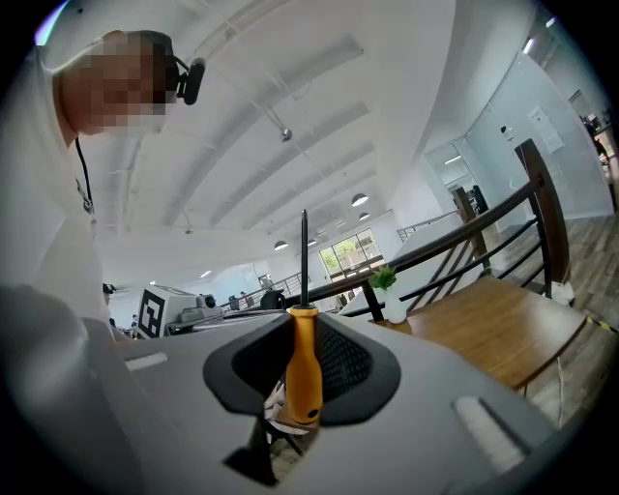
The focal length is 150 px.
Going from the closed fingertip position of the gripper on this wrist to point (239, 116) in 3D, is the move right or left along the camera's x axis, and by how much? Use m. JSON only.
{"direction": "left", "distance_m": 1.105}

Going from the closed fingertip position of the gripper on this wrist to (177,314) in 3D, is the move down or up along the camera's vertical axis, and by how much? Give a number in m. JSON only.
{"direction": "down", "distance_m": 0.030}

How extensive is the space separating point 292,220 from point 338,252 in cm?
264.2

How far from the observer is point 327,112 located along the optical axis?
8.057ft

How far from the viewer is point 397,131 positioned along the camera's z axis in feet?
7.047

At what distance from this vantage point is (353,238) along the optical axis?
671.9cm

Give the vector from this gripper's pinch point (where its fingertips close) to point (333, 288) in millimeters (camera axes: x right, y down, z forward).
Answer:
(182, 239, 804)

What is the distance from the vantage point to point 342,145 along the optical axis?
11.668 ft

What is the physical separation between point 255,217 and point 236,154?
3.011m

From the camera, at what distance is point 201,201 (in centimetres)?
341.4

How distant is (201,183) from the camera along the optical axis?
2605mm

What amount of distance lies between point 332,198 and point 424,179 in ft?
12.176

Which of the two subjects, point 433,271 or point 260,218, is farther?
point 260,218

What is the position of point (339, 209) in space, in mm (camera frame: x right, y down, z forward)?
(1633, -1643, 6844)

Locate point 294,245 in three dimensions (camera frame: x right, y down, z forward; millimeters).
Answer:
(-557, 82, 7045)

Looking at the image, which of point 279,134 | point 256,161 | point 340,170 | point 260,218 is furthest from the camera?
point 260,218

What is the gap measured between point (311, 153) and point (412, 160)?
2403 mm

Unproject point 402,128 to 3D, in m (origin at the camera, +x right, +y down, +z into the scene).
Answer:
(1.698, -2.025, 1.890)

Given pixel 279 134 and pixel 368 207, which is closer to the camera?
pixel 279 134

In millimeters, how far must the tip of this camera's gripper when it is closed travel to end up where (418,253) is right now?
883

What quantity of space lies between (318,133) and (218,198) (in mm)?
3147

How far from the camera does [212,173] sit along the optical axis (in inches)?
108.45

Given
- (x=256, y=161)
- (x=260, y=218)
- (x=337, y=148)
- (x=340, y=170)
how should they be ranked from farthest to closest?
(x=260, y=218) → (x=340, y=170) → (x=337, y=148) → (x=256, y=161)

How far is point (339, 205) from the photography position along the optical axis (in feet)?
22.004

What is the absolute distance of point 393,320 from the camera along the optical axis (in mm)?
638

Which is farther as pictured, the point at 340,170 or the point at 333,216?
the point at 333,216

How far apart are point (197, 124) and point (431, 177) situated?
181.70 inches
